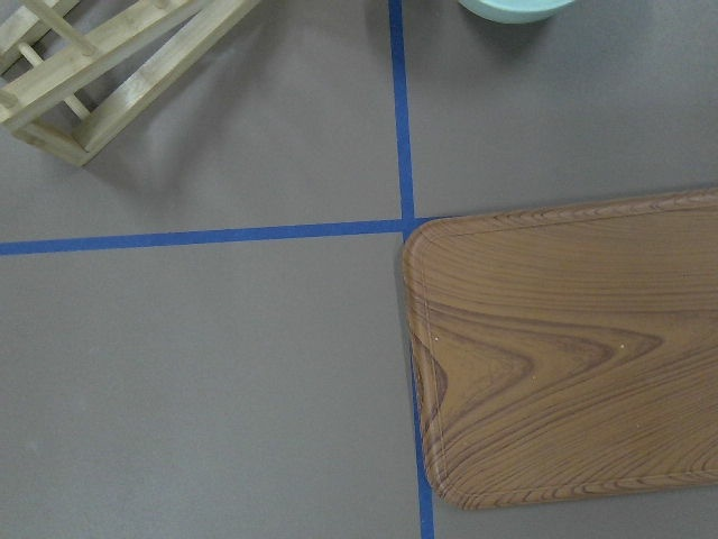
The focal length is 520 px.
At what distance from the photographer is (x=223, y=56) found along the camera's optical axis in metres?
0.413

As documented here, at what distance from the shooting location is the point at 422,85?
40.8 centimetres

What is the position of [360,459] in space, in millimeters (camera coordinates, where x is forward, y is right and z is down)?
(399, 1, 143)

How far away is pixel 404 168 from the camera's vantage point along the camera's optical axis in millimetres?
406

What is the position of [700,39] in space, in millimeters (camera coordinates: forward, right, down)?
(400, 264, -180)

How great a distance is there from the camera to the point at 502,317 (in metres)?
0.387

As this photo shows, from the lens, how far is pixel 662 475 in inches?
14.94

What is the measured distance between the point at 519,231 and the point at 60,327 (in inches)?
14.32

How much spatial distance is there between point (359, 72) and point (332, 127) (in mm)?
48

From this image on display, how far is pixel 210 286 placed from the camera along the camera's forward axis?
0.408 metres

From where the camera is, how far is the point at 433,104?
0.407 m

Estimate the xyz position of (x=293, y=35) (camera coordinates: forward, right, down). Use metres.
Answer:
(0.412, -0.052, -0.187)

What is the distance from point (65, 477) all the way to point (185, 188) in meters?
0.245

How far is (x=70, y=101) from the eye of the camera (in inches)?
15.90

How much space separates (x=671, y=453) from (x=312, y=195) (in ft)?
1.076

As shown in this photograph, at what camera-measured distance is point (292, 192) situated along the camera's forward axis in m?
0.408

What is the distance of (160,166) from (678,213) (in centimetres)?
39.6

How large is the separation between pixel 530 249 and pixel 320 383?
188mm
